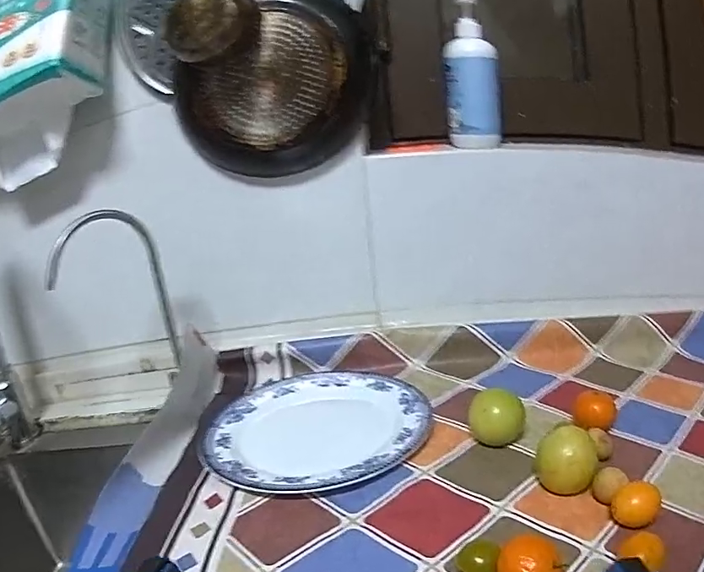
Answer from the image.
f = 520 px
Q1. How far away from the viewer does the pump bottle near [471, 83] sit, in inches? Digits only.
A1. 21.9

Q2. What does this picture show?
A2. It shows a kitchen counter beside a sink, with a plate and an assortment of round fruits on it.

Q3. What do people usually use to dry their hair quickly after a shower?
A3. A hair dryer

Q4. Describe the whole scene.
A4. This is a kitchen counter covered with a colourful diamond-patterned cloth, with an oval plate and several green, orange and brown fruits on it. A sink with a curved metal tap is on the left. A dark pan hangs on the pale wall behind, and a pump bottle stands on a ledge by a dark brown frame.

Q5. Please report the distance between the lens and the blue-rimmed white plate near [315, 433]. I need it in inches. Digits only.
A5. 18.7

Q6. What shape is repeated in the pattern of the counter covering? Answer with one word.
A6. Diamonds

